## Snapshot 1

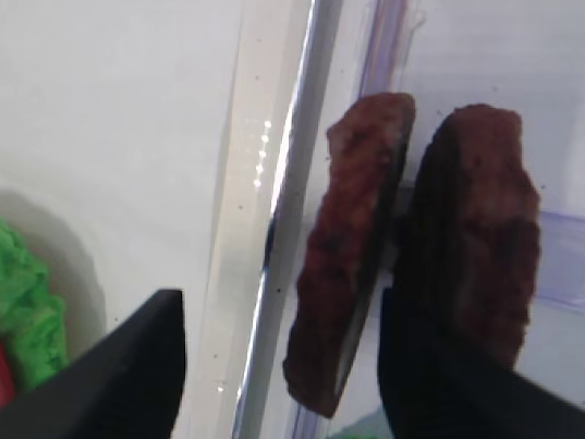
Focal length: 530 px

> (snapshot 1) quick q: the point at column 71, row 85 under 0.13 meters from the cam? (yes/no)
no
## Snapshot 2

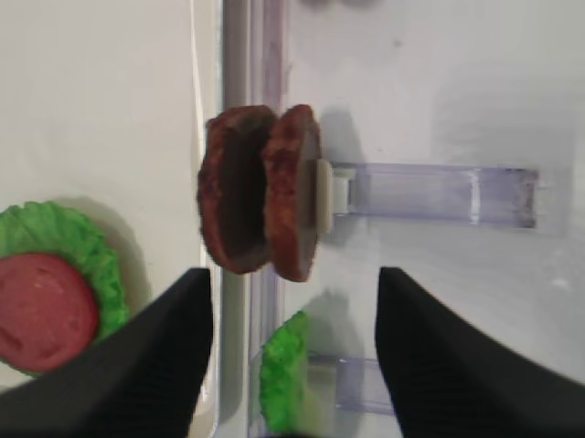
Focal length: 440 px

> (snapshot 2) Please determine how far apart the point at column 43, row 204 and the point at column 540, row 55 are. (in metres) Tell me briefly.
0.313 meters
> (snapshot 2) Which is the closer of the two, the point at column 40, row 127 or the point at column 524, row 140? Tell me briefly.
Should be the point at column 524, row 140.
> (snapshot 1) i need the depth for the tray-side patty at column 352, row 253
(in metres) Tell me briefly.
Depth: 0.111 meters.
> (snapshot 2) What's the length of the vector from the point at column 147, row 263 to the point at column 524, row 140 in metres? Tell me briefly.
My estimate is 0.250 meters.
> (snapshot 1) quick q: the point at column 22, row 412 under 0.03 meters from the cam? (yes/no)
no
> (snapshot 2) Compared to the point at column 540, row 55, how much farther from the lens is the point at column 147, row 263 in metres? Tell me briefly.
The point at column 147, row 263 is farther by 0.054 meters.
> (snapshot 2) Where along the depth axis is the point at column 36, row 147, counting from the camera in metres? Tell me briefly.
Somewhere near 0.314 meters.
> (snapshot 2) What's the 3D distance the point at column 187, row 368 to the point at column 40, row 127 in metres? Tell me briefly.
About 0.278 meters, straight-line.
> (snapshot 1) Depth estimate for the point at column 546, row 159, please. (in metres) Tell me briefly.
Estimated at 0.196 meters.
